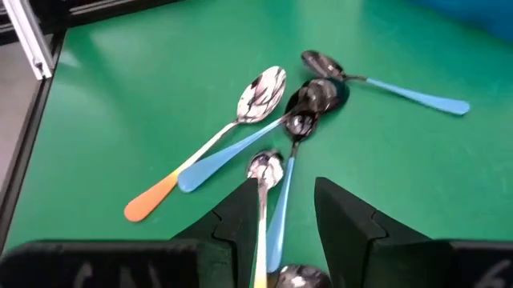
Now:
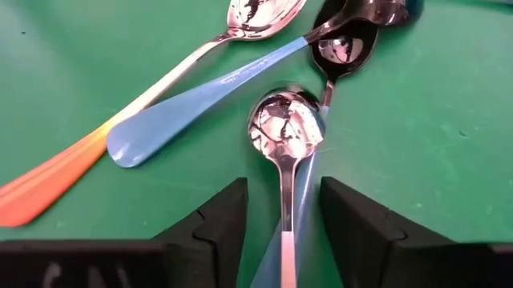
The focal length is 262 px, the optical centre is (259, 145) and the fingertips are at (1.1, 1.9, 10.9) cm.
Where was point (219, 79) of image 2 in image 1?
[232, 147]
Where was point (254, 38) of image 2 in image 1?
[251, 121]
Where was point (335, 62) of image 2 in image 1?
[295, 134]
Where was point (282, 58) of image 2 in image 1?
[268, 131]
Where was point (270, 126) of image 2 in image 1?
[258, 169]
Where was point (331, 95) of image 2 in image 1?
[297, 150]
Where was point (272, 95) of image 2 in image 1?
[260, 153]
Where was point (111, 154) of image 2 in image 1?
[179, 186]
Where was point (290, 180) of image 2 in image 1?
[265, 199]
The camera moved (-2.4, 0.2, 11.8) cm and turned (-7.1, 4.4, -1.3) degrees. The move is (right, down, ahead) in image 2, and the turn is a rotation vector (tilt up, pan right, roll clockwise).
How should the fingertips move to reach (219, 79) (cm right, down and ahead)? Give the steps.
Same point in image 1: (232, 147)
Lens distortion: small
With the camera's turn undone = (232, 147) rotated by (7.1, -4.4, 1.3) degrees = (212, 113)
Shift in y = 113 - 79 = 34 px
Pixels from centre = 113 - 145 = -32 px
Depth = (focal length * move down - pixels from centre * move ahead) / shift = (262 * 0.2 - (-32) * 11.8) / 34 = (52.4 - (-377.6)) / 34 = 430 / 34 = 12.6 cm
Right of the camera = (x - centre x) * depth / focal length = (219 - 259) * 12.6 / 262 = -1.9 cm
Down from the camera = (y - centre y) * depth / focal length = (79 - 145) * 12.6 / 262 = -3.2 cm
Offset = (right, down, depth) - fingertips = (-1.9, -3.2, 12.6) - (1.1, 1.9, 10.9) = (-3.0, -5.1, 1.7) cm
Would the fingertips close on that exact spot? no
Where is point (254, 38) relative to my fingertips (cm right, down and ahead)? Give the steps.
Same point in image 1: (251, 121)
Lens distortion: small
With the camera's turn undone = (251, 121) rotated by (7.1, -4.4, 1.3) degrees = (231, 87)
Shift in y = 87 - 38 = 49 px
Pixels from centre = 87 - 145 = -58 px
Depth = (focal length * move down - pixels from centre * move ahead) / shift = (262 * 0.2 - (-58) * 11.8) / 49 = (52.4 - (-684.4)) / 49 = 736.8 / 49 = 15.0 cm
Right of the camera = (x - centre x) * depth / focal length = (254 - 259) * 15.0 / 262 = -0.3 cm
Down from the camera = (y - centre y) * depth / focal length = (38 - 145) * 15.0 / 262 = -6.1 cm
Offset = (right, down, depth) - fingertips = (-0.3, -6.1, 15.0) - (1.1, 1.9, 10.9) = (-1.4, -8.0, 4.1) cm
Would the fingertips close on that exact spot? no
